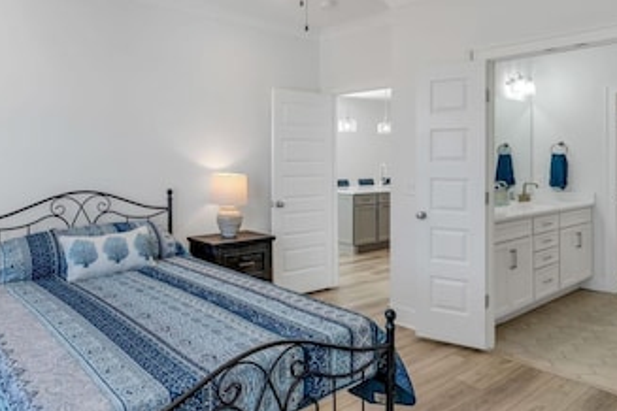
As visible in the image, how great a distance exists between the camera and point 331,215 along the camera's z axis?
524 centimetres

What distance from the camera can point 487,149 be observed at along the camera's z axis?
376cm

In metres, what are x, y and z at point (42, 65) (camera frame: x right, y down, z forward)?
(-1.89, -0.99, 3.08)

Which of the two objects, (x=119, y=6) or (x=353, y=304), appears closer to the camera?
(x=119, y=6)

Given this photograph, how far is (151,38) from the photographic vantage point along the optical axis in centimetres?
370

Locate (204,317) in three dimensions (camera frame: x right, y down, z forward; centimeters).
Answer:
(-51, 53, 232)

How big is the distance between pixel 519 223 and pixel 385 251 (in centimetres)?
307

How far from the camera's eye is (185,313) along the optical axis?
7.74ft

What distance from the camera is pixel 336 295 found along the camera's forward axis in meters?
5.19

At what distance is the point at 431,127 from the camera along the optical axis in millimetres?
3891

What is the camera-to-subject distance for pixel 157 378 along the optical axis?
173cm

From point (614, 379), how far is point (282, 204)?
2.66 metres

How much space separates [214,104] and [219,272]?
5.73ft

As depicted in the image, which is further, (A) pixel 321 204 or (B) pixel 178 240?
(A) pixel 321 204

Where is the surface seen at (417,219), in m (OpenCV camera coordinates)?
(0.81, 0.09, 4.07)

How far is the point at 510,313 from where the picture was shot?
4.57m

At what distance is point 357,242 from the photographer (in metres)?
7.23

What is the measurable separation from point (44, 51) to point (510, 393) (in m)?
3.73

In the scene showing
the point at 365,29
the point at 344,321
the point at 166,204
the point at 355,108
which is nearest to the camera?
the point at 344,321

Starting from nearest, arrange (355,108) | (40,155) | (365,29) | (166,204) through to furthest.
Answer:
(40,155) < (166,204) < (365,29) < (355,108)

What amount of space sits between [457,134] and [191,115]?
83.0 inches

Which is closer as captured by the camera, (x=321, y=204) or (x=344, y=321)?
(x=344, y=321)

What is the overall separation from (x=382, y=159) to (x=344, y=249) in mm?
2038
